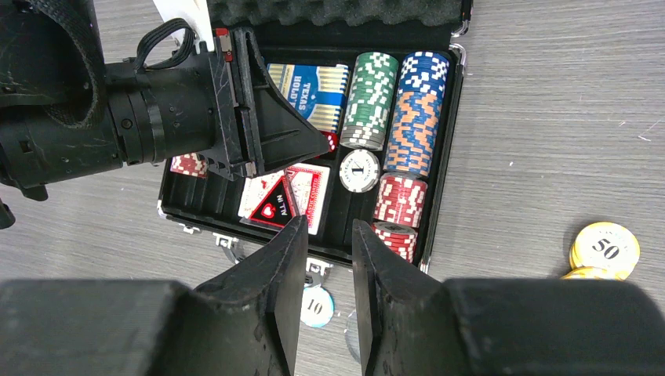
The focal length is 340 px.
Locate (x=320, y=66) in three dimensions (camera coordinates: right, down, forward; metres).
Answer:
(-0.014, -0.122, 0.336)

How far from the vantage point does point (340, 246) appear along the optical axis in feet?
1.03

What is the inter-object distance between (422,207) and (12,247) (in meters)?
0.61

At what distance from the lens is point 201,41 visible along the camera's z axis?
0.667ft

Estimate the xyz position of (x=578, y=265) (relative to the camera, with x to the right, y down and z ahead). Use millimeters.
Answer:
(189, 60, 260)

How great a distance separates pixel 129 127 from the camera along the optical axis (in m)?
0.19

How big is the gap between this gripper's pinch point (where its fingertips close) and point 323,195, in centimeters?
17.4

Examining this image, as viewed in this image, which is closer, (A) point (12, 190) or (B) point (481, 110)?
(B) point (481, 110)

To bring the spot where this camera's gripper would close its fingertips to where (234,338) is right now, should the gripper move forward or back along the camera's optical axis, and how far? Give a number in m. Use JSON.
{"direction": "back", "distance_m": 0.096}

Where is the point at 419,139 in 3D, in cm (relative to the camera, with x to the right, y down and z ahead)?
(6.9, -4.0, 27.8)

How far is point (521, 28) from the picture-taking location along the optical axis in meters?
0.30

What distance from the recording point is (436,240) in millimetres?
310

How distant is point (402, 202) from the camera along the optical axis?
27.6 cm

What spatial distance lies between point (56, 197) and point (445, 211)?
1.766 ft

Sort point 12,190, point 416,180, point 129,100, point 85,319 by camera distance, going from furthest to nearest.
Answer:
1. point 12,190
2. point 416,180
3. point 129,100
4. point 85,319

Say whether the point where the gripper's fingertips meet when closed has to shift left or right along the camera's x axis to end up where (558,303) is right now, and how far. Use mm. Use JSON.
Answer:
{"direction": "right", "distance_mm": 25}

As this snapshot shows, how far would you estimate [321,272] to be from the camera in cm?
31.4

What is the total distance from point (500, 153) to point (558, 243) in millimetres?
88

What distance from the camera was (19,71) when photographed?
13.9 centimetres

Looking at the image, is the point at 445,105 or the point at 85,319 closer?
the point at 85,319

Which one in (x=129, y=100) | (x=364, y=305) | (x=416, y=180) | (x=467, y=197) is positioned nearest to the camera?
(x=364, y=305)

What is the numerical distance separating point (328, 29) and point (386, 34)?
0.06 metres

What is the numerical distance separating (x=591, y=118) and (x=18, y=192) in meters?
0.75

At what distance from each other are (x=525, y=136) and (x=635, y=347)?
0.30 m

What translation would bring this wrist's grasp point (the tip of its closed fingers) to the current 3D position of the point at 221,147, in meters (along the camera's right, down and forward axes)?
(-0.072, -0.045, 0.077)

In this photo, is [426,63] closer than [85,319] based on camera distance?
No

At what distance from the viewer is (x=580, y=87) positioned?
283 mm
